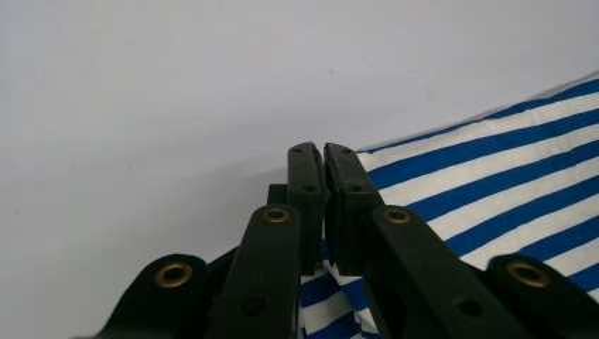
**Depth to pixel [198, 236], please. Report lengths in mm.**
132 mm.

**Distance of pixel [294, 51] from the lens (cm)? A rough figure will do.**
18 cm.

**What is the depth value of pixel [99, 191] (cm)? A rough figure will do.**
13 cm.

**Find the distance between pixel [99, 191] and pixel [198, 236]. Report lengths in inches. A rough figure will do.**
2 in.

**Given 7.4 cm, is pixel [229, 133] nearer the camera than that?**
Nope.

